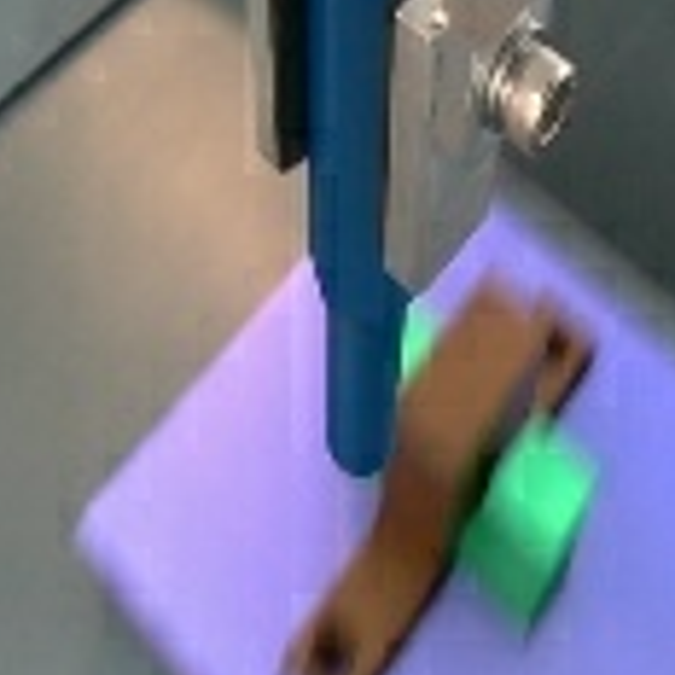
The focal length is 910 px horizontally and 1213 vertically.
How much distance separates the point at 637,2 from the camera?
0.463 metres

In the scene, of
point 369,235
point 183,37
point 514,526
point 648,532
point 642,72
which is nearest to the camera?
point 369,235

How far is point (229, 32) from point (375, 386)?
1.494ft

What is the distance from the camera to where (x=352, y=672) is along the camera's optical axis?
356 mm

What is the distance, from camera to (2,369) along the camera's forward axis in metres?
0.483

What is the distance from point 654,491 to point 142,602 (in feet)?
0.728

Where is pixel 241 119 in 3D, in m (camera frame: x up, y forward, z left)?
(0.101, 0.564, 0.060)

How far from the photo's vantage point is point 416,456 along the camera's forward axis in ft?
1.068

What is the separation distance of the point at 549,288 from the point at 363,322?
297 millimetres

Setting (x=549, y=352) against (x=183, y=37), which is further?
(x=183, y=37)

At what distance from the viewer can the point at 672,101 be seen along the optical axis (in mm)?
468

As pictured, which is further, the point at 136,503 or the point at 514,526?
the point at 136,503

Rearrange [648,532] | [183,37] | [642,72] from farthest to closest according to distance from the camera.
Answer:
[183,37], [642,72], [648,532]

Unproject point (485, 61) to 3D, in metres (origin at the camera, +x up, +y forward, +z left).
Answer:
(0.025, 0.109, -0.018)

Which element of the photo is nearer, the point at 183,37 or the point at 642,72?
the point at 642,72

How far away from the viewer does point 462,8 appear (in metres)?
0.108

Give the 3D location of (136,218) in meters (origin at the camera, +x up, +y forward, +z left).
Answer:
(0.052, 0.528, 0.117)

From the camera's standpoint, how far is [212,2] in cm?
60.8

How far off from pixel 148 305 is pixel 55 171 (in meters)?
0.098

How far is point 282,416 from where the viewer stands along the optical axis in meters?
0.410

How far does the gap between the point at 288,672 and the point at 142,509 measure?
0.086m

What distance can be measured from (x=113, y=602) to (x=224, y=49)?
28.7cm

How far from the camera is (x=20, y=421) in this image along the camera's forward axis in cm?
46.9
